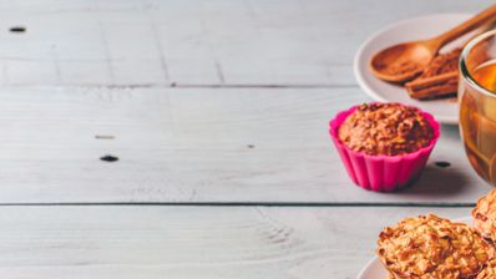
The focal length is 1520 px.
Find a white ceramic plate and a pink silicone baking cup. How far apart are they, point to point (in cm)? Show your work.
White ceramic plate: pixel (401, 36), depth ≈ 113.9 cm
Pink silicone baking cup: pixel (383, 163), depth ≈ 98.8 cm
Gap across the image ≈ 10.2 cm
Depth gap = 113.9 − 98.8 = 15.1 cm
Distance = √(gap across the image² + depth gap²) = √(10.2² + 15.1²) = 18.2 cm
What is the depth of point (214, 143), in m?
1.060
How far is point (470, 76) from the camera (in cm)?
96.0
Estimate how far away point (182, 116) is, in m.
1.088
